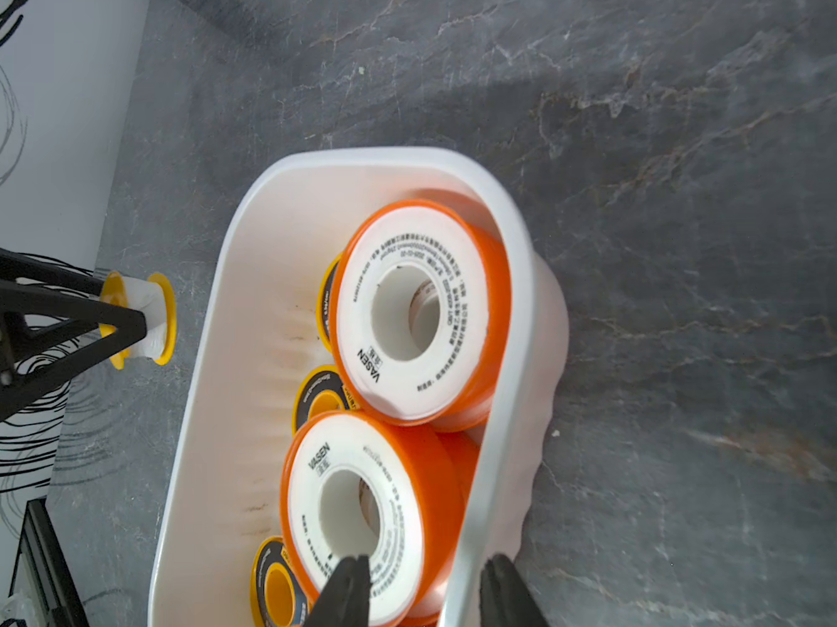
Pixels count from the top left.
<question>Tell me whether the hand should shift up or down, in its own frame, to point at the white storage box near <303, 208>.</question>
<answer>Go up.</answer>
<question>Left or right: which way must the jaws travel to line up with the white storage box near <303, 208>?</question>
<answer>The answer is left.</answer>
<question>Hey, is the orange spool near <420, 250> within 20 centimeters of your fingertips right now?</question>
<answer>Yep</answer>
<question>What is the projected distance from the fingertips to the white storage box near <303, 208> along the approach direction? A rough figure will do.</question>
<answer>14 centimeters.</answer>
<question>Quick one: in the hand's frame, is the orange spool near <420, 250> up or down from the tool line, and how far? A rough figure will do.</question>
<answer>The gripper should go 5 centimeters up.</answer>
